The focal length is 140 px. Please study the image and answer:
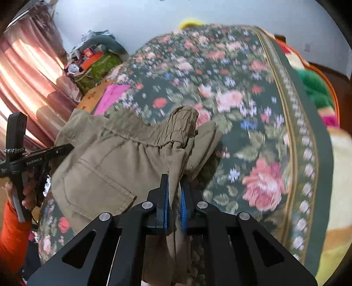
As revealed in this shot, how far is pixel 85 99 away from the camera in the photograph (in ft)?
2.609

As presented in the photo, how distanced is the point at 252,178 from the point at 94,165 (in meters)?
0.195

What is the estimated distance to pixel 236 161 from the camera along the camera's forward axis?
0.151 metres

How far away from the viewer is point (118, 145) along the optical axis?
179 millimetres

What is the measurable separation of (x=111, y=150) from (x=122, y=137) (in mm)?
25

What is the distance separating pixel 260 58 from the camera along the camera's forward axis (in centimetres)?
24.1

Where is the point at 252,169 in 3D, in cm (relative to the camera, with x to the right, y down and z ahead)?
(9.1, 2.6, 13.4)

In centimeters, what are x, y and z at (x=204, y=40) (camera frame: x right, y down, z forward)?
(13.0, -42.7, 41.8)

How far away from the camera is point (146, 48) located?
574 mm

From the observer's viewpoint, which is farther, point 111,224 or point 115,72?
point 115,72

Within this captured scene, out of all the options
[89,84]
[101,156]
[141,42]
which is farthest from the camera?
[89,84]

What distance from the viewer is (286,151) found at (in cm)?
11.5

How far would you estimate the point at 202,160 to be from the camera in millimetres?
144

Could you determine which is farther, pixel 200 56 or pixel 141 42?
pixel 141 42

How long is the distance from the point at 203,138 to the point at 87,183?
0.507 feet

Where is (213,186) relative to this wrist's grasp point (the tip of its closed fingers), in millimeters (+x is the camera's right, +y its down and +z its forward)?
(45, 10, 16)

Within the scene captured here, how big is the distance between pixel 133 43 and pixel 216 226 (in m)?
1.819

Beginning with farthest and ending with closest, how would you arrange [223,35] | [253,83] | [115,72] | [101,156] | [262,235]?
[115,72], [223,35], [253,83], [101,156], [262,235]

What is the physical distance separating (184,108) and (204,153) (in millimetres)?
63

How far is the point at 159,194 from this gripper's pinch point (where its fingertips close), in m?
0.040

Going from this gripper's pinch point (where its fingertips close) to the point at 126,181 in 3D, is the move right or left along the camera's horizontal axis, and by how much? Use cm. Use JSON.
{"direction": "left", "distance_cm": 5.4}

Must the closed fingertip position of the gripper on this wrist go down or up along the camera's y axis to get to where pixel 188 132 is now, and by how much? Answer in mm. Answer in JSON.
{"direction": "up", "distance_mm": 52}

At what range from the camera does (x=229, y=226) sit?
0.061m

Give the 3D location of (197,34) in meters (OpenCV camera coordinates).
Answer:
(0.112, -0.492, 0.443)

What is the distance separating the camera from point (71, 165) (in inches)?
6.78

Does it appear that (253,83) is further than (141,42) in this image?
No
